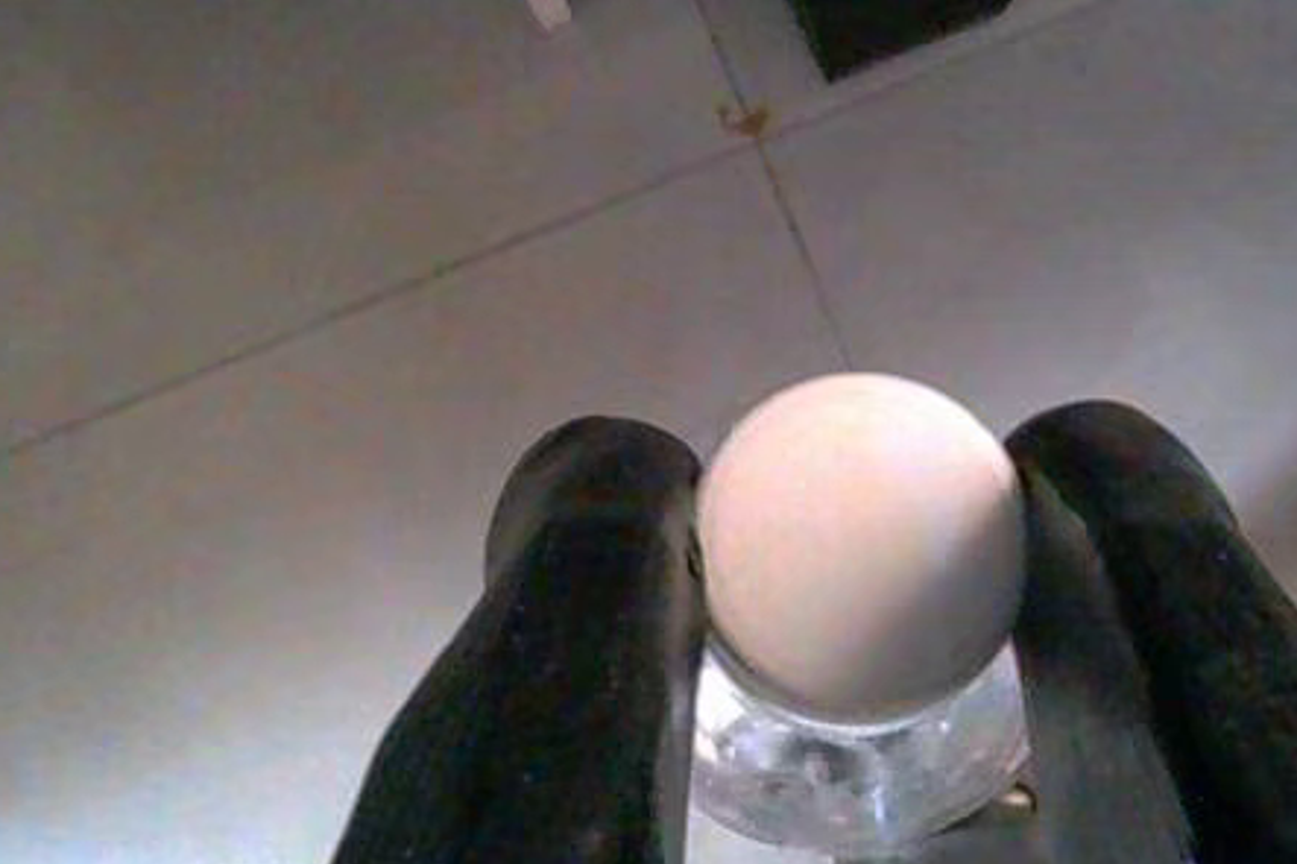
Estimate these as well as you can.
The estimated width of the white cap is 1in.
